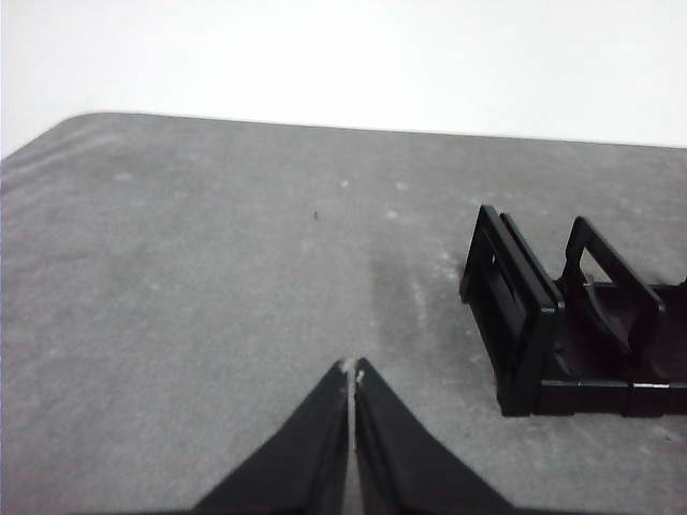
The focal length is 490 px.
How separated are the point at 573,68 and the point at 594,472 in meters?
0.59

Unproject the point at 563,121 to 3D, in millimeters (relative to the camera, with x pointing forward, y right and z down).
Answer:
(716, 308, -199)

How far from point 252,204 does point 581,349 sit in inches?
12.73

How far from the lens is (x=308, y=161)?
0.60 meters

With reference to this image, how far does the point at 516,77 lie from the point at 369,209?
0.35 meters

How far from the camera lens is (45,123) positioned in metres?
0.72

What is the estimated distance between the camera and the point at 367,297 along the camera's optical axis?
0.37 m

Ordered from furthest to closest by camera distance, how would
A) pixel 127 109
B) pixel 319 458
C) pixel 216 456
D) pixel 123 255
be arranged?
pixel 127 109
pixel 123 255
pixel 216 456
pixel 319 458

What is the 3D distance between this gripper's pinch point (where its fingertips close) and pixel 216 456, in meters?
0.16

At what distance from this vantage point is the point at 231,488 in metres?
0.07

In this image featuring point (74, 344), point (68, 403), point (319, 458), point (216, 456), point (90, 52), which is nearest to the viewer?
point (319, 458)

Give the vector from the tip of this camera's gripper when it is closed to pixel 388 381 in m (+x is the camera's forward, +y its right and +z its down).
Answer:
(0.179, 0.021, 0.047)

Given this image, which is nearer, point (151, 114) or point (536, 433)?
point (536, 433)

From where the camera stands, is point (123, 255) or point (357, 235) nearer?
point (123, 255)

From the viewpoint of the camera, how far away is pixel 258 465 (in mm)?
78

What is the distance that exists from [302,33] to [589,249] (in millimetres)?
495

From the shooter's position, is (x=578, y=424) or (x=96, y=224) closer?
(x=578, y=424)

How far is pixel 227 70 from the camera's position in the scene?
0.68 meters

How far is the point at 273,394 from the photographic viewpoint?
0.944 ft

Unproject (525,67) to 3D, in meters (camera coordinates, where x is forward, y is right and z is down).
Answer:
(0.675, 0.239, -0.264)

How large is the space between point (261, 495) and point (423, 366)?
0.837ft

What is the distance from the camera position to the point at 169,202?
485 millimetres

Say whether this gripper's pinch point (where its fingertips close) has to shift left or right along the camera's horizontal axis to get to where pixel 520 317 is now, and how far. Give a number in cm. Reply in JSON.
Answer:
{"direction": "right", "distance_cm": 9.5}

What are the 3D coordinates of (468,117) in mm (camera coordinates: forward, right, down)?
(713, 170, -205)

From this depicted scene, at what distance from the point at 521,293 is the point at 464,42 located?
0.50m

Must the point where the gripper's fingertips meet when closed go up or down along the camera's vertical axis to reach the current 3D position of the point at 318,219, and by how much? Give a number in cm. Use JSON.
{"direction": "up", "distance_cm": 6.7}

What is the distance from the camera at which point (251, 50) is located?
66.6 centimetres
